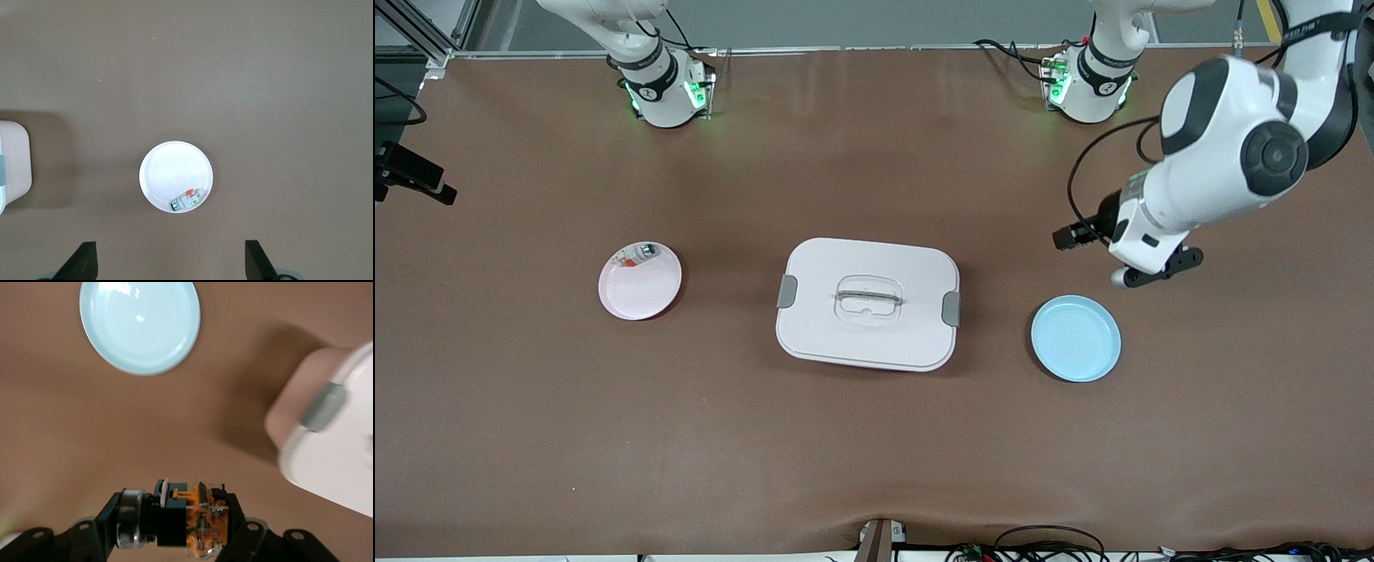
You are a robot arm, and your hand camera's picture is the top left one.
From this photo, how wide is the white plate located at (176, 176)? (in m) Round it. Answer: 0.18 meters
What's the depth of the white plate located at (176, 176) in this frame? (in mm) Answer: 640 millimeters
